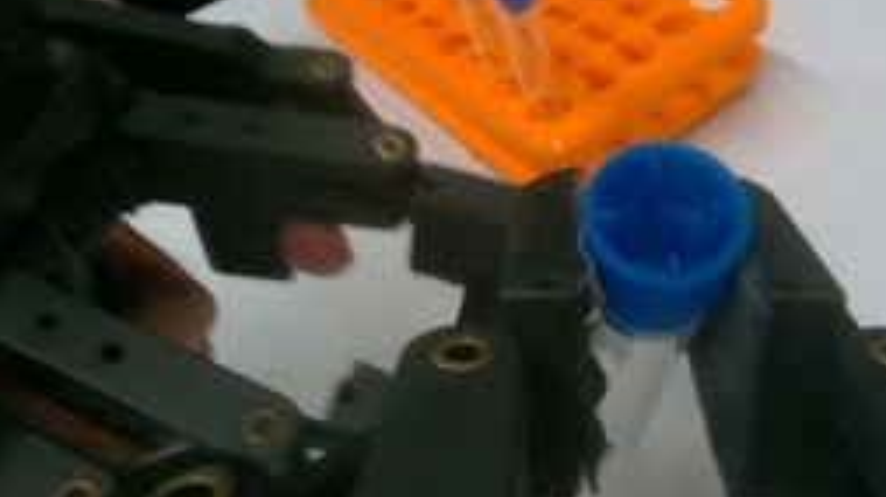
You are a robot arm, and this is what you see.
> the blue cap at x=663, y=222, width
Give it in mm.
18 mm
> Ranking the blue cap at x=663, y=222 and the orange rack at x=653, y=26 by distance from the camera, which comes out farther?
the orange rack
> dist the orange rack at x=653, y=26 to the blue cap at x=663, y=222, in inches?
9.3 in
